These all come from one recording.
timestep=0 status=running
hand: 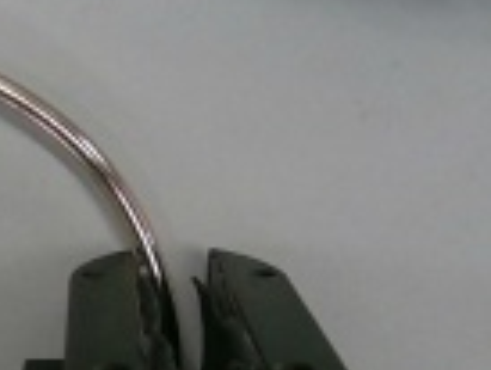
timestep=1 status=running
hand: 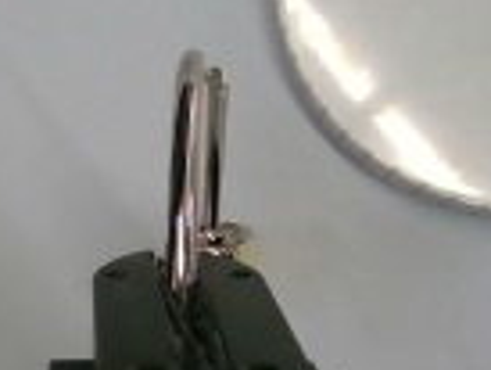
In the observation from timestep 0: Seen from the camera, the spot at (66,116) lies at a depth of 10.7 centimeters.
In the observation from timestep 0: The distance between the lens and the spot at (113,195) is 10.6 centimeters.
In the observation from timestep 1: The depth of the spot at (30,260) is 27.6 centimeters.
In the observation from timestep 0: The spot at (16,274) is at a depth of 10.5 centimeters.
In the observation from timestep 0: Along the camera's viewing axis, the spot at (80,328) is 7.6 centimeters out.
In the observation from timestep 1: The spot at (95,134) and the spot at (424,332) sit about 13.2 centimeters from each other.
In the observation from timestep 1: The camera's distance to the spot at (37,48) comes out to 28.5 centimeters.
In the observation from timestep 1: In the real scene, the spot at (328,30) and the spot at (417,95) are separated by 3.6 centimeters, point to point.
